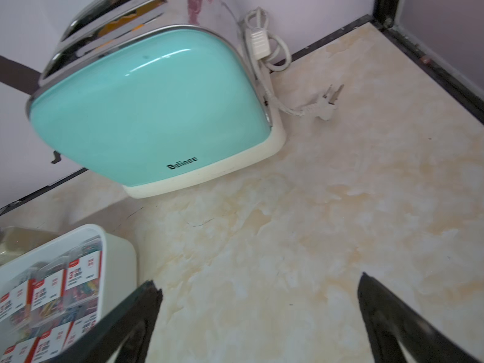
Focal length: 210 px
How far away along the pointing direction is the white storage box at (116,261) from the gripper fingertips? Reply in plain English.
13.6 cm from the fingertips.

The white storage box — left of the gripper or not?
Yes.

